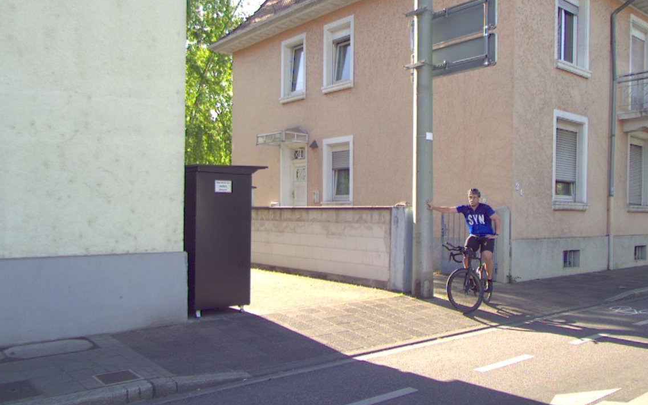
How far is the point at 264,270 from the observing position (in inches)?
502

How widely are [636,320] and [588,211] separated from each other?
659 centimetres

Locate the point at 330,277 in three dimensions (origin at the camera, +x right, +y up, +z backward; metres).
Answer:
(0.12, -1.45, -11.37)

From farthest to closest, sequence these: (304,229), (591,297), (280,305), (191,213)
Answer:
(304,229) > (591,297) > (280,305) > (191,213)

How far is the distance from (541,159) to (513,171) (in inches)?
44.0

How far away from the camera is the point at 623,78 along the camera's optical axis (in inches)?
609

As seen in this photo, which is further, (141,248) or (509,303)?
(509,303)

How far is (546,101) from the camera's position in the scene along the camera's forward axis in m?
12.9

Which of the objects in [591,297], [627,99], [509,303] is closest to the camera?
[509,303]

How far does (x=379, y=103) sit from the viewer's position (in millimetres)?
15188

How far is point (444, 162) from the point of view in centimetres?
1352

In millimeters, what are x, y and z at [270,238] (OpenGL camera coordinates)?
(-1243, -812, -13082)

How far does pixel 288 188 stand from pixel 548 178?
8.45 m

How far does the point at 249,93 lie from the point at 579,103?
1101 centimetres

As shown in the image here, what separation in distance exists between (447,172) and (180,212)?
7.94 m

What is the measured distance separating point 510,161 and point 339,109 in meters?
5.80

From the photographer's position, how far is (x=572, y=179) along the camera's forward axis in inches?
567

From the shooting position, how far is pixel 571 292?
10.9m

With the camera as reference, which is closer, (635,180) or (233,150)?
(635,180)

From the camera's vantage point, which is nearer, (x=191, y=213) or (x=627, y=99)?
(x=191, y=213)

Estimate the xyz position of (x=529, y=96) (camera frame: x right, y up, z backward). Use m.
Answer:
(4.49, 2.24, -12.44)

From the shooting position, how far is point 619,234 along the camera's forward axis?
15367 mm

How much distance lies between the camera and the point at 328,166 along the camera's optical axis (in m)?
16.9
